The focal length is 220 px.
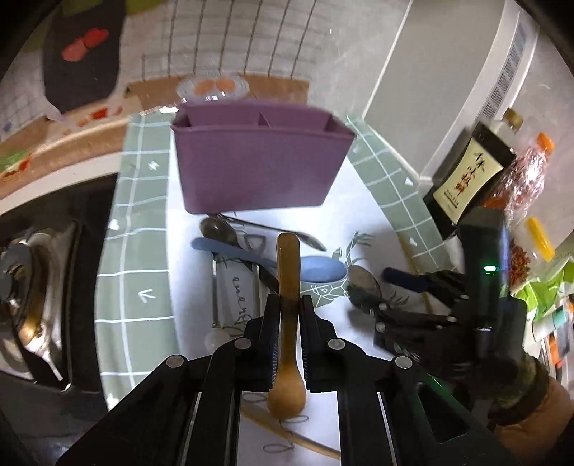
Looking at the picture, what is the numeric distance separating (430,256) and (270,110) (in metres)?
0.308

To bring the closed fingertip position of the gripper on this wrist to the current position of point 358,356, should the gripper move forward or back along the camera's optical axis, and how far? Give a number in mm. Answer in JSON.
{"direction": "back", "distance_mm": 64}

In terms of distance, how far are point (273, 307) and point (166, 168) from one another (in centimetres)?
26.6

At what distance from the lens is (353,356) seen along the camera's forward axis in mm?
67

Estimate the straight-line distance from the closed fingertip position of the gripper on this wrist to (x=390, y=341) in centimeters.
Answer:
8.6

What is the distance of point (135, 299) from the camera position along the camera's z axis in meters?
0.160

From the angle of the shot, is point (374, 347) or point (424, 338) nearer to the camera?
point (424, 338)

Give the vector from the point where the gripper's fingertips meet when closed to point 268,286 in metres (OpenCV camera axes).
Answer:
(-0.018, 0.007, 0.078)

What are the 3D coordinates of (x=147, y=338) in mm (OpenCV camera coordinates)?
(-120, 82, 147)

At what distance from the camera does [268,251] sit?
233 millimetres

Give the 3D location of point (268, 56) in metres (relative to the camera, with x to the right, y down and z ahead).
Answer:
(-0.031, -0.295, 0.256)

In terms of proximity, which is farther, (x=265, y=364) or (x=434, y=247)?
(x=434, y=247)

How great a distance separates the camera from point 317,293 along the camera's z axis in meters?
0.217

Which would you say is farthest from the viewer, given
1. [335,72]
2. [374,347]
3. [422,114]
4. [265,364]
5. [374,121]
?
[374,121]

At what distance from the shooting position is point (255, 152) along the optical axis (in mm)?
194

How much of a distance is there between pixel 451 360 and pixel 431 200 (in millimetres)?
314

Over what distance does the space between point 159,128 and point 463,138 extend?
0.495 meters

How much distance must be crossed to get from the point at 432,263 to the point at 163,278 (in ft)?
1.161

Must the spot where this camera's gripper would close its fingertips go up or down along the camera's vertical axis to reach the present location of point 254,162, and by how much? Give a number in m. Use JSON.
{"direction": "up", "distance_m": 0.112}

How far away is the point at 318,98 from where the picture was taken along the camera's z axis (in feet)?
1.150

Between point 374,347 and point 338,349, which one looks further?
point 374,347

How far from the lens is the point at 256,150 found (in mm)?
192

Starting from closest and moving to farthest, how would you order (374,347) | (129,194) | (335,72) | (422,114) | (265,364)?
(265,364), (374,347), (129,194), (422,114), (335,72)

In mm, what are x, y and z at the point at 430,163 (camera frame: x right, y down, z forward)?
(241, -134, 299)

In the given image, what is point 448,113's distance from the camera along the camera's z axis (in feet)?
0.763

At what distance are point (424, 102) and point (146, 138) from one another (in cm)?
45.3

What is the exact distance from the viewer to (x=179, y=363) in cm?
6.3
